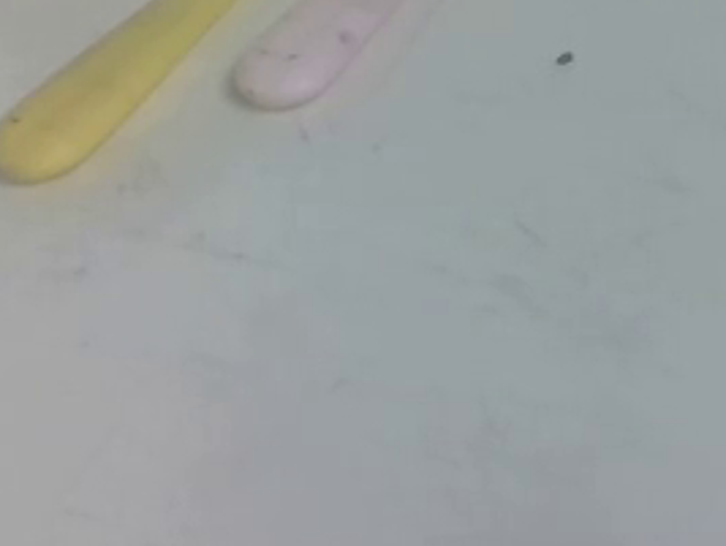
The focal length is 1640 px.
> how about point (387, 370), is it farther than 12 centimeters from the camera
yes
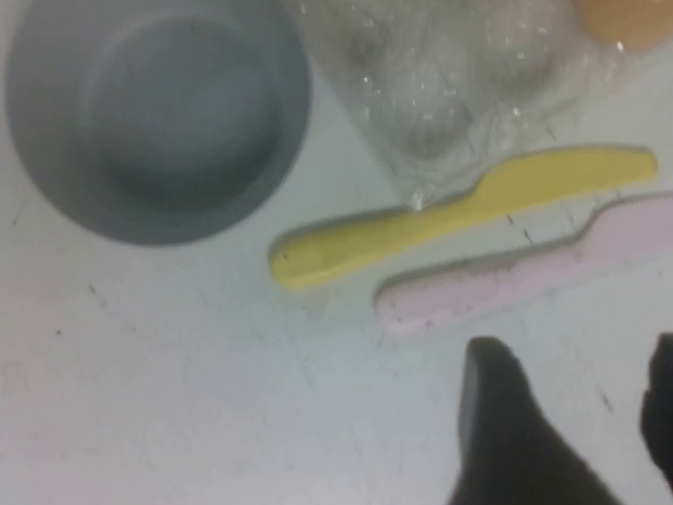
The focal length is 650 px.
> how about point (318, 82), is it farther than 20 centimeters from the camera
yes
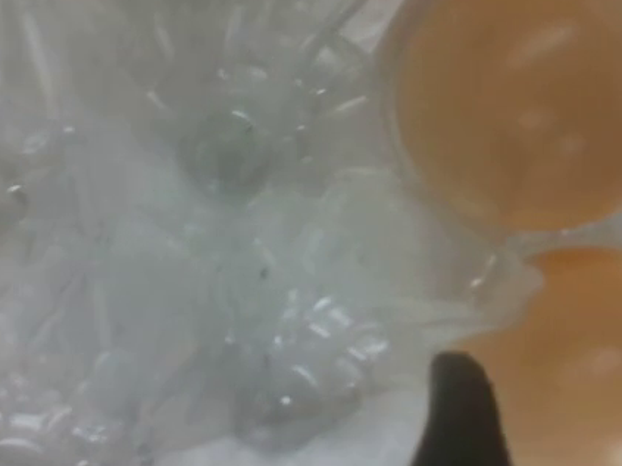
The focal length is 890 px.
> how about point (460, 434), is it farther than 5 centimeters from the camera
yes
